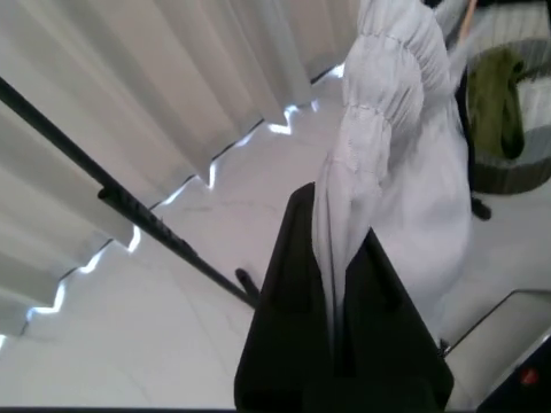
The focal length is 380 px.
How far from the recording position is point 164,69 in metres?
1.271

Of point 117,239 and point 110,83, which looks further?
point 117,239

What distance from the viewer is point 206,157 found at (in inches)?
61.70

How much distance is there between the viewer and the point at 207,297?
1.297 metres

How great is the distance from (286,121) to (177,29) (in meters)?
0.571

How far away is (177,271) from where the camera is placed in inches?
55.09

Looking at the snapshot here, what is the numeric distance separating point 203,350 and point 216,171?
0.735 m

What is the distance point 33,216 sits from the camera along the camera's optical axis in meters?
1.310

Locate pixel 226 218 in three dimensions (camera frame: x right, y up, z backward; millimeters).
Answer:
(-187, -48, -1454)

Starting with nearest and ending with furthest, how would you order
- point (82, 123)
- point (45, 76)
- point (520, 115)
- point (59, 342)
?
point (520, 115), point (45, 76), point (82, 123), point (59, 342)

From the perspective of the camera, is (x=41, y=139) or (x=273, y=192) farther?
(x=273, y=192)

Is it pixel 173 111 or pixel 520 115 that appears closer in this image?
pixel 520 115

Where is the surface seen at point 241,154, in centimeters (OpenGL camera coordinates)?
(-14.3, 22.4, -160.7)

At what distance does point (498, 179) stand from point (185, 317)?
1.091 m

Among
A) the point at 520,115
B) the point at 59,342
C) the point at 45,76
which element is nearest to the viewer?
the point at 520,115

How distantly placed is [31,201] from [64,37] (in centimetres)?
55.9

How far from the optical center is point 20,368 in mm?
1395

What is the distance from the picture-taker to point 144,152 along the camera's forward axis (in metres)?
1.413

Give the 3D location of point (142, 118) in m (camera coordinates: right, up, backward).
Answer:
(-0.453, 0.301, -1.288)

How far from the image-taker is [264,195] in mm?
1456

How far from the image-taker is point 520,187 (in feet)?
3.549

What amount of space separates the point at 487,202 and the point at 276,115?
868 millimetres

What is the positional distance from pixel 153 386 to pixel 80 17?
1117 mm
